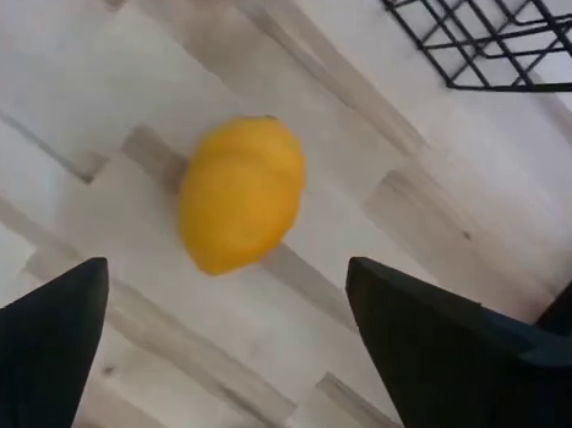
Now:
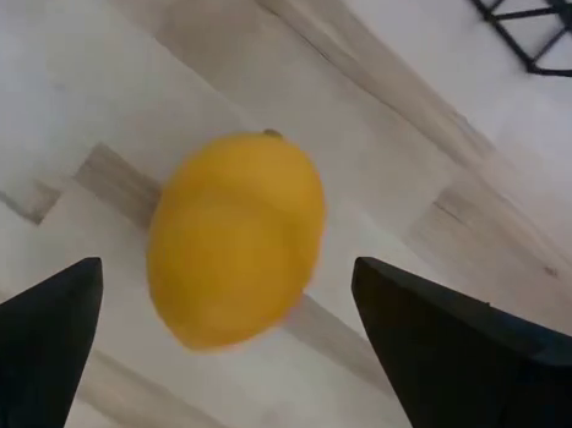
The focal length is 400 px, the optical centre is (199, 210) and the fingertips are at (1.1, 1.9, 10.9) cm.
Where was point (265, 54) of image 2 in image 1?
[263, 64]
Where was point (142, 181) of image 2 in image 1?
[171, 153]
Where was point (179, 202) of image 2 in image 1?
[206, 163]
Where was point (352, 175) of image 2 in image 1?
[324, 155]
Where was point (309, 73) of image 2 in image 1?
[294, 79]
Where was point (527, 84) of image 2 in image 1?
[447, 96]
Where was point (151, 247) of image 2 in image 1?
[182, 197]
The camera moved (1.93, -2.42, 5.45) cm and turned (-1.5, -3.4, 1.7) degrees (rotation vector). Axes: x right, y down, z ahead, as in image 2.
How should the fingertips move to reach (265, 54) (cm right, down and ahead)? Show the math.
In image 1: (263, 64)
Lens distortion: small
Without the rotation = (263, 64) rotated by (1.5, 3.4, -1.7) degrees = (284, 48)
Parallax in x = 284 - 265 = 19 px
Pixels from centre = 284 - 199 = 85 px
Depth = (focal length * move right - pixels from centre * move ahead) / parallax = (400 * 1.93 - 85 * 5.45) / 19 = (772 - 463.25) / 19 = 308.75 / 19 = 16.2 cm
Right of the camera = (x - centre x) * depth / focal length = (265 - 199) * 16.2 / 400 = 2.7 cm
Down from the camera = (y - centre y) * depth / focal length = (54 - 210) * 16.2 / 400 = -6.3 cm
Offset = (right, down, depth) - fingertips = (2.7, -6.3, 16.2) - (1.1, 1.9, 10.9) = (1.6, -8.2, 5.3) cm
Between the fingers? no
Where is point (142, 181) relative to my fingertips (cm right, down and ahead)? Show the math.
In image 1: (171, 153)
Lens distortion: small
Without the rotation = (171, 153) rotated by (1.5, 3.4, -1.7) degrees = (193, 143)
Parallax in x = 193 - 142 = 51 px
Pixels from centre = 193 - 199 = -6 px
Depth = (focal length * move right - pixels from centre * move ahead) / parallax = (400 * 1.93 - (-6) * 5.45) / 51 = (772 - (-32.7)) / 51 = 804.7 / 51 = 15.8 cm
Right of the camera = (x - centre x) * depth / focal length = (142 - 199) * 15.8 / 400 = -2.3 cm
Down from the camera = (y - centre y) * depth / focal length = (181 - 210) * 15.8 / 400 = -1.1 cm
Offset = (right, down, depth) - fingertips = (-2.3, -1.1, 15.8) - (1.1, 1.9, 10.9) = (-3.4, -3.0, 4.9) cm
Between the fingers? no
